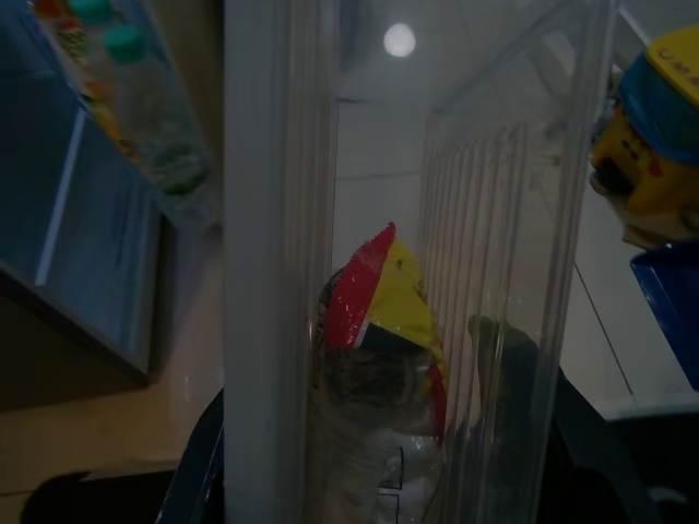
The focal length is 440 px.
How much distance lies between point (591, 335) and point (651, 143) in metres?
0.373

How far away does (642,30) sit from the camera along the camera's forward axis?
0.912 metres

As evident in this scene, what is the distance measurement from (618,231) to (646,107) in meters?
0.253

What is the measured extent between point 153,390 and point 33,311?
389mm

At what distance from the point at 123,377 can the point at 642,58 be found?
104.7cm

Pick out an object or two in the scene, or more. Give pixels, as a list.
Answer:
- clear bin [438,239]
- snack bag [382,329]

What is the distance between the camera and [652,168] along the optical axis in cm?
86.2

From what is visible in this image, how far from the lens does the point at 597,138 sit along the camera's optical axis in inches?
38.69

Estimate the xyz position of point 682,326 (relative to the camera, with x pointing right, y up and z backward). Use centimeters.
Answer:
(61.2, -12.9, -81.3)

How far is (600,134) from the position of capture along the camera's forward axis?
3.208 feet

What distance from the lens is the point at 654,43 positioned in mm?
779

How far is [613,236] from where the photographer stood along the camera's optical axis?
927 mm

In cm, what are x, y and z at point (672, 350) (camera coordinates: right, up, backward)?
(57.9, -16.9, -79.3)

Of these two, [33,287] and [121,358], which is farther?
[121,358]

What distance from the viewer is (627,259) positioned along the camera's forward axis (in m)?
0.899

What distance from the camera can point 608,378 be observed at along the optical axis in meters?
0.769

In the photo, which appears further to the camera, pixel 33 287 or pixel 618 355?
pixel 618 355
